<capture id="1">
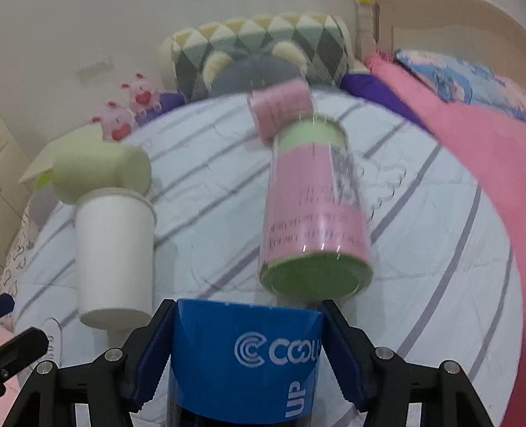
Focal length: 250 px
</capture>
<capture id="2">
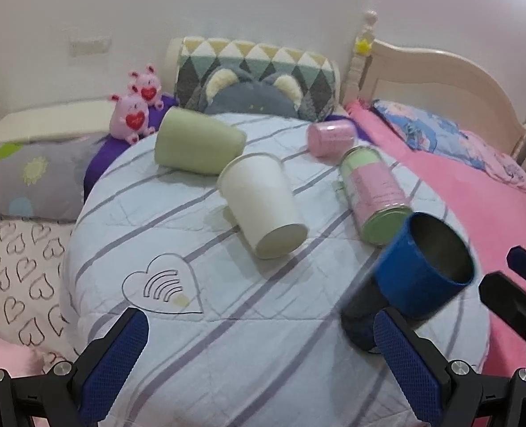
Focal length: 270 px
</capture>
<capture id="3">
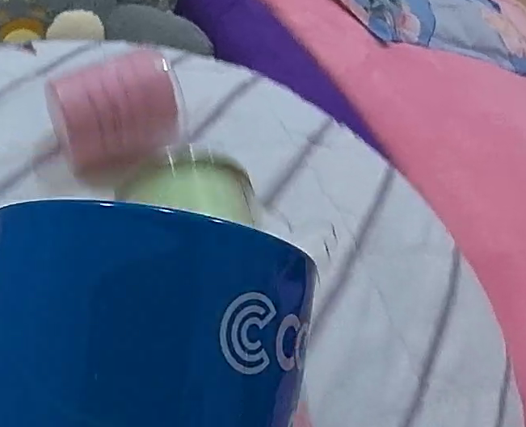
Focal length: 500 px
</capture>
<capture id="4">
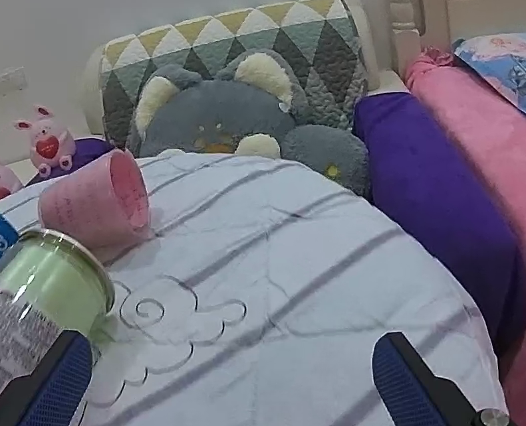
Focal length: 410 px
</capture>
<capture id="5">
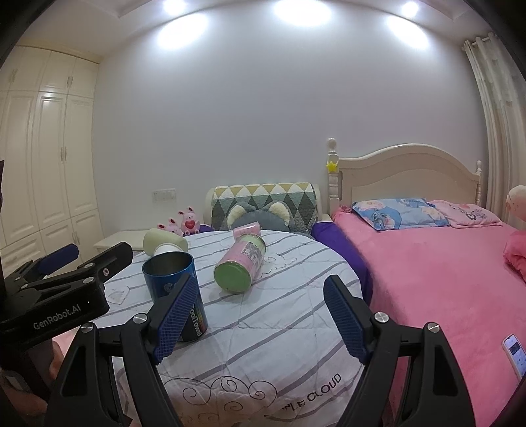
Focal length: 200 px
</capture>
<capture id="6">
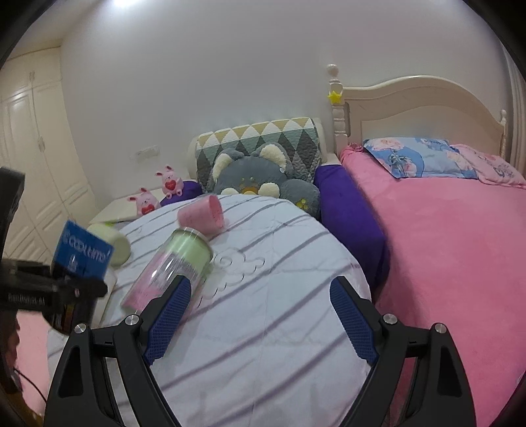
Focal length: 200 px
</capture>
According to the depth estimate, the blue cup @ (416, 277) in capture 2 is 14.4 cm from the camera.
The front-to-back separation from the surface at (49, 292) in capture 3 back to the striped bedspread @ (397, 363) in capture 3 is 18.6 cm.
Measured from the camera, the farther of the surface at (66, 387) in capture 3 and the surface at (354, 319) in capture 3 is the surface at (354, 319) in capture 3.
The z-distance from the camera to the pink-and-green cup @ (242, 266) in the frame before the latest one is 31.7 cm.
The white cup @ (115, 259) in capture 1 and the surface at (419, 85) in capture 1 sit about 104.4 cm from each other.
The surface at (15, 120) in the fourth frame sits 125.4 cm from the camera.
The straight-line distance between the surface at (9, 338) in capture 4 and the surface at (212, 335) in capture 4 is 9.9 cm.
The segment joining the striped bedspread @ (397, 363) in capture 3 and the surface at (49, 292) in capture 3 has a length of 22.5 cm.
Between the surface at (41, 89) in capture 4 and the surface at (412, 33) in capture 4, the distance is 115.3 cm.
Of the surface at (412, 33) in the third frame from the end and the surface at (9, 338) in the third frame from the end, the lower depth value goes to the surface at (9, 338) in the third frame from the end.
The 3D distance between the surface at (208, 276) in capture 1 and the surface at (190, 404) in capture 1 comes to 12.0 cm.
